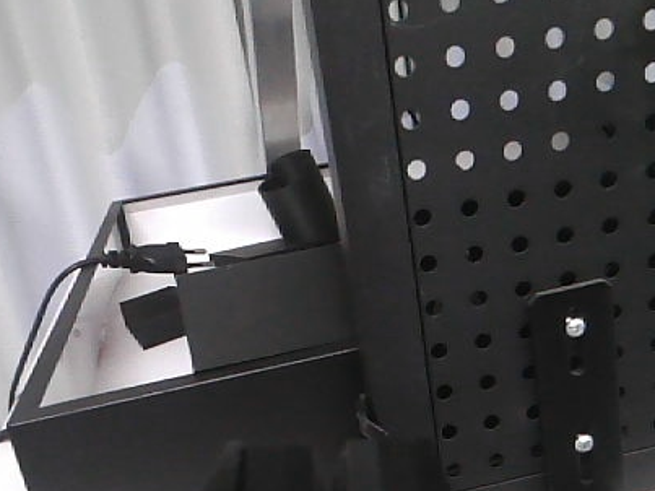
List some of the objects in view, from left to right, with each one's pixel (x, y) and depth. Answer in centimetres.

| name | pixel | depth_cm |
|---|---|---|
| black cable | [168, 257] | 48.8 |
| black cylindrical object | [294, 192] | 59.1 |

